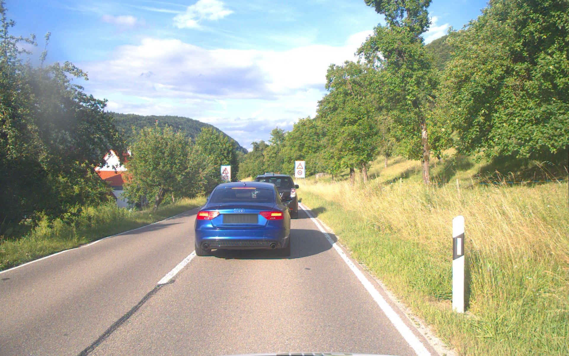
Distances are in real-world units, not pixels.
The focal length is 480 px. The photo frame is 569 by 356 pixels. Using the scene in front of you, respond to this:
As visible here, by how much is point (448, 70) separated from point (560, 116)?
3.89 meters

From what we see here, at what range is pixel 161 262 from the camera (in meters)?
8.66

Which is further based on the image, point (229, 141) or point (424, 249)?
point (229, 141)

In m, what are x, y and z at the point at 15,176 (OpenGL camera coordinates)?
(-9.00, -0.04, -15.75)

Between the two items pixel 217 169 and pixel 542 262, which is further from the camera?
pixel 217 169

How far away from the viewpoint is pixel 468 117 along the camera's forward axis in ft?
48.0

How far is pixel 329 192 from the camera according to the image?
88.0 feet

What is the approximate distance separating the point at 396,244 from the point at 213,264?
3.27m

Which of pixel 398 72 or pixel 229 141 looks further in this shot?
pixel 229 141

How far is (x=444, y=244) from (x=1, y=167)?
15088 millimetres

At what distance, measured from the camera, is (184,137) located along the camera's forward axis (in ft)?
123

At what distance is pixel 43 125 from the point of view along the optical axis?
57.5ft

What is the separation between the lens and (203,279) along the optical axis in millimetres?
7167

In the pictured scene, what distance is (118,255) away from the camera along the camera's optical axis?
30.8 feet

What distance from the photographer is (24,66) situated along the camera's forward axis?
15.2 metres

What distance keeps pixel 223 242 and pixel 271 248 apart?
86 cm

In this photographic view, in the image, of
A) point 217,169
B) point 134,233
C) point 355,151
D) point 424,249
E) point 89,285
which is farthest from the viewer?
point 217,169

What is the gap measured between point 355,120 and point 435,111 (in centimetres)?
532

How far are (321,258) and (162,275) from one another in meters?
3.07

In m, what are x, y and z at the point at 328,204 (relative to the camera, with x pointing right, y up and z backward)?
(1.86, -1.32, -22.36)

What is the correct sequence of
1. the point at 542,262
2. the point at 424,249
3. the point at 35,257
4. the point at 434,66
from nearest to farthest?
the point at 542,262, the point at 424,249, the point at 35,257, the point at 434,66

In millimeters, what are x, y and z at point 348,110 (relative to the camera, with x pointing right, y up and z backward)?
(3994, 4120, -31901)

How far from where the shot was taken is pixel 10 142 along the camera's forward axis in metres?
14.3
